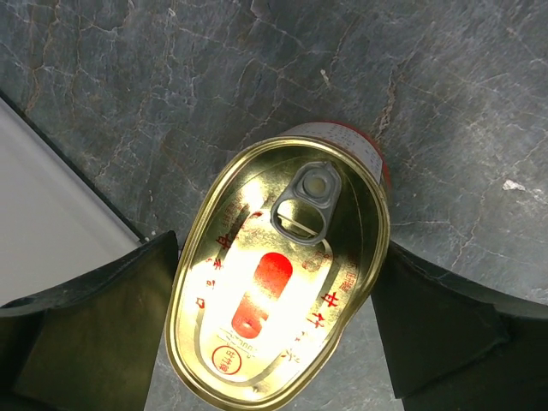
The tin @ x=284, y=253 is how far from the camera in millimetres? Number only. 122
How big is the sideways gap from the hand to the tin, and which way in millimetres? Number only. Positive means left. -6
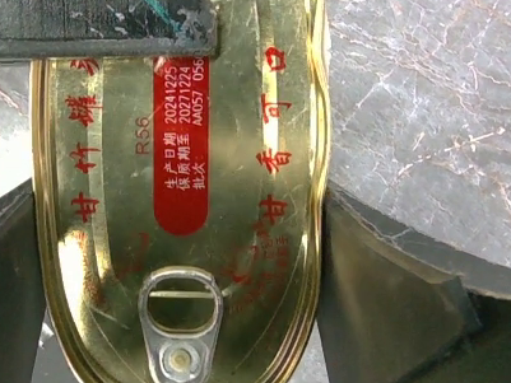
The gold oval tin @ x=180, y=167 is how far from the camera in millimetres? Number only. 122
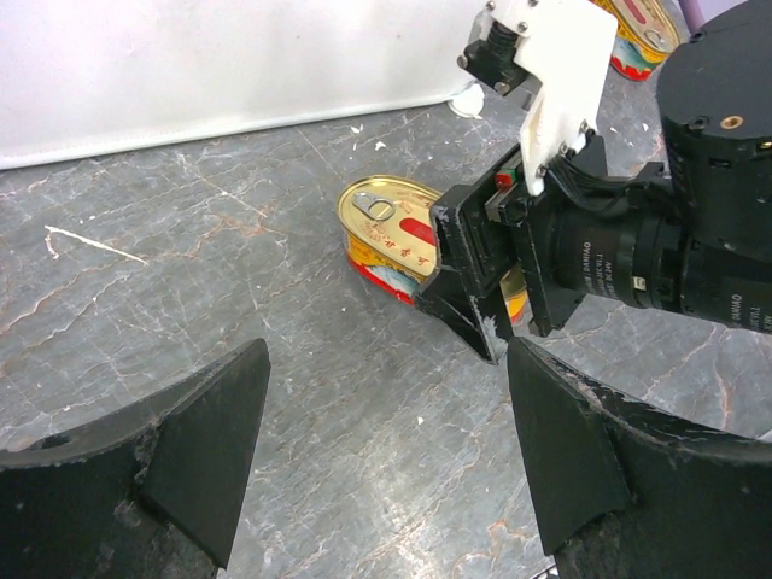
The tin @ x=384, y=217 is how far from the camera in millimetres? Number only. 328
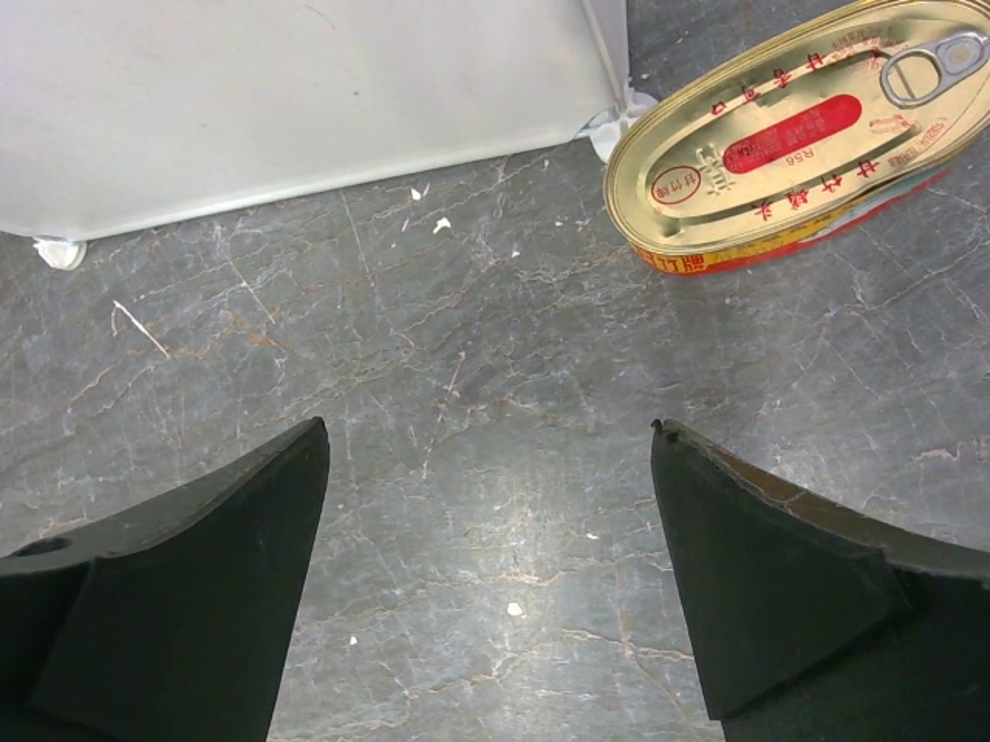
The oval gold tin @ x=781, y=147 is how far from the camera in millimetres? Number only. 231
